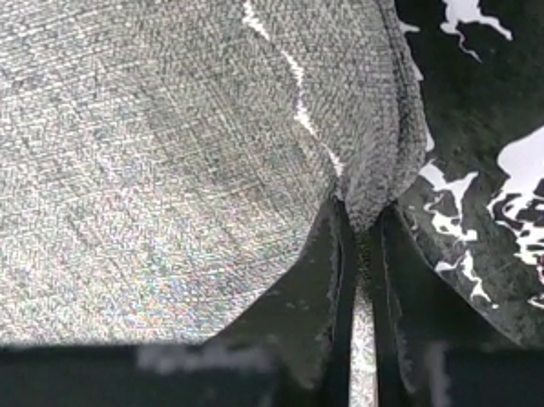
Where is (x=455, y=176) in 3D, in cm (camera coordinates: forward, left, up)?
(14.0, -3.7, 0.5)

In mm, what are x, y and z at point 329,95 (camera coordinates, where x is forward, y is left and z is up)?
(129, -10, 20)

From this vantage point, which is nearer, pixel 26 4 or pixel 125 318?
pixel 26 4

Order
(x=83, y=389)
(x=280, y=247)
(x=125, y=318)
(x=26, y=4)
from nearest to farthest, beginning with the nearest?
(x=83, y=389) < (x=26, y=4) < (x=280, y=247) < (x=125, y=318)

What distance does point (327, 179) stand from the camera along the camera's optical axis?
0.470 feet

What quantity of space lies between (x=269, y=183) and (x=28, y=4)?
55mm

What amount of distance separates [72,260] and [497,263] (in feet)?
0.314

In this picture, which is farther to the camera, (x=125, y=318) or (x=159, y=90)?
(x=125, y=318)

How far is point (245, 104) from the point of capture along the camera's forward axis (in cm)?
13.4

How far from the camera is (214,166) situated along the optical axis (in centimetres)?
14.6

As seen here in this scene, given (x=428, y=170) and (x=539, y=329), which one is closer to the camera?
(x=428, y=170)

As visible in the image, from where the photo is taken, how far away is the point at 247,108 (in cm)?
13.5

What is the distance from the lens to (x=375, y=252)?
11.6cm

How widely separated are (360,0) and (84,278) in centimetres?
9.8

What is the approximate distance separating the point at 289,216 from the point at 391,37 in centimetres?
4.8

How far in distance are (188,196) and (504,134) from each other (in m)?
0.066

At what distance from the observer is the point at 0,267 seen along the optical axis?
0.178 meters

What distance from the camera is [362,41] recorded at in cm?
12.0

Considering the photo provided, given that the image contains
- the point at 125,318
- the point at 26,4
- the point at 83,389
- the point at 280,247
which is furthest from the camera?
the point at 125,318

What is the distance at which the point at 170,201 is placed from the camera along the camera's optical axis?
15.5 centimetres

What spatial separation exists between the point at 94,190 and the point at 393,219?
65 mm

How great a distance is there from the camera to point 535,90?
0.123 m

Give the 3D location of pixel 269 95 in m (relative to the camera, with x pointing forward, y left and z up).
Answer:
(0.132, 0.000, 0.020)
